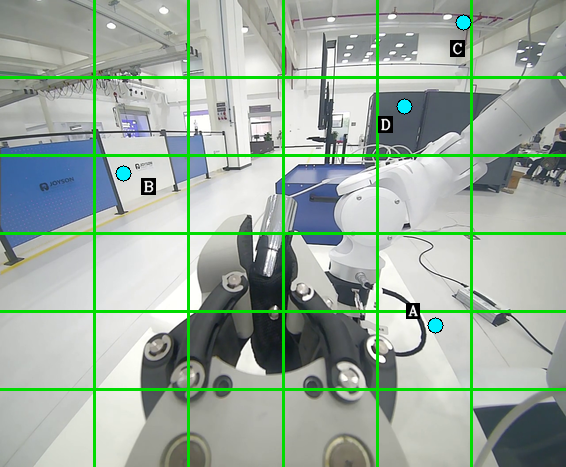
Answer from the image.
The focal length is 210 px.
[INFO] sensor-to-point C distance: 4.75 m.
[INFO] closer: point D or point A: Point A.
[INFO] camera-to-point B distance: 3.20 m.
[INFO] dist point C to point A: 8.23 m.
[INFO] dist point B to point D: 4.70 m.
